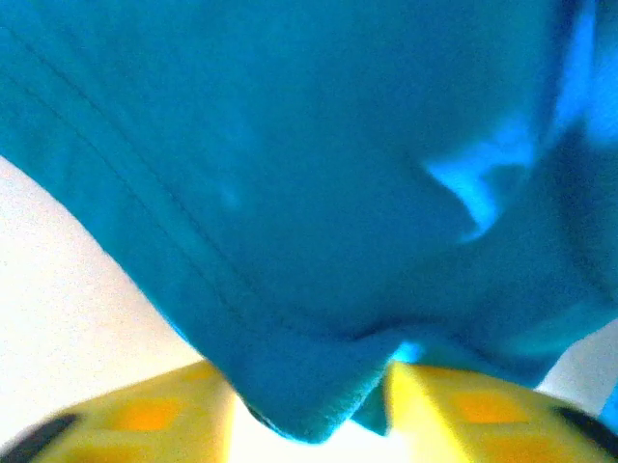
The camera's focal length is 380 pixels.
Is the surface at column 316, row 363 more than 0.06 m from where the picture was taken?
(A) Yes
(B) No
(A) Yes

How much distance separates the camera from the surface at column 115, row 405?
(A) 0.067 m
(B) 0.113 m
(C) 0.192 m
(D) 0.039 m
(A) 0.067 m

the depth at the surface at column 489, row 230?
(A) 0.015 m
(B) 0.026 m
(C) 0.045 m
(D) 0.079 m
(D) 0.079 m

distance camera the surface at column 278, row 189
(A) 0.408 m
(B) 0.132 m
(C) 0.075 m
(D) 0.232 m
(C) 0.075 m

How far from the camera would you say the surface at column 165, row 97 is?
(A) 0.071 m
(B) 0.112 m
(A) 0.071 m

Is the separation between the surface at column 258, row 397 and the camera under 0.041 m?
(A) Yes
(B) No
(B) No

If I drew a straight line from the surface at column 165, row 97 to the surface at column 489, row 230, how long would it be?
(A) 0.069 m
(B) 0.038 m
(A) 0.069 m

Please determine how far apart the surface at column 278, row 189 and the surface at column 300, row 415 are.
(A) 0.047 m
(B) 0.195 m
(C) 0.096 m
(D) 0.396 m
(A) 0.047 m

